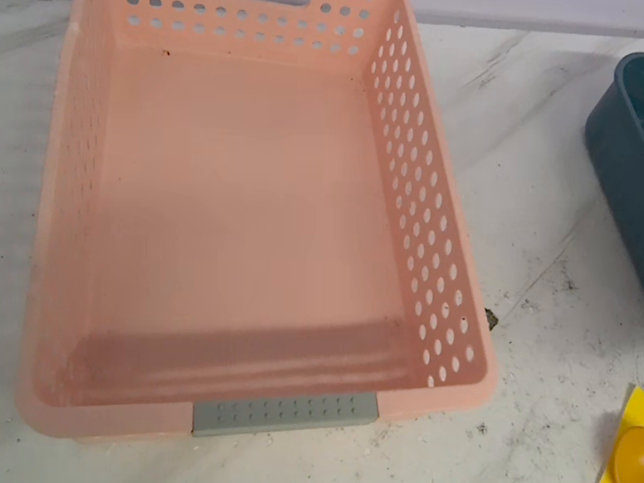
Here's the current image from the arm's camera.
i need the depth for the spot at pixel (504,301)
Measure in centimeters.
39.2 cm
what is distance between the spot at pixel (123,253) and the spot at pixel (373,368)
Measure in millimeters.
163 mm
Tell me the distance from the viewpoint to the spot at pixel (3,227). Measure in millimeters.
339 mm
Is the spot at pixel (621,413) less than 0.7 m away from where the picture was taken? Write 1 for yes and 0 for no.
1
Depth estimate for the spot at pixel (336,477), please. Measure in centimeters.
31.1 cm
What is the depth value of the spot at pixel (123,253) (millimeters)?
343 mm
